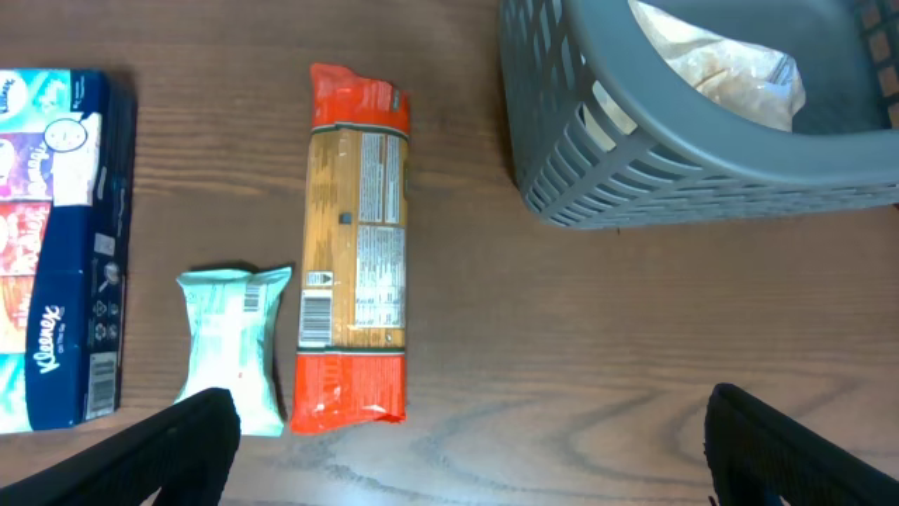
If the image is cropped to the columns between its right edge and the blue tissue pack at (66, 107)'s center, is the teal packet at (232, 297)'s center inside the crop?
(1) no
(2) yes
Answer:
2
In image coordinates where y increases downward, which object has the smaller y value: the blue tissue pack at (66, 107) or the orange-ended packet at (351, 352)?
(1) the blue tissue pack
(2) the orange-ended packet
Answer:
1
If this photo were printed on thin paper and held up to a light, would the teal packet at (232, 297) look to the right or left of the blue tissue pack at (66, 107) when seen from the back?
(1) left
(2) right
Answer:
1
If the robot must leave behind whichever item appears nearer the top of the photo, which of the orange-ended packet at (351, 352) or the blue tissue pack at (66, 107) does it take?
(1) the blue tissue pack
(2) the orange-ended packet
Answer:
2
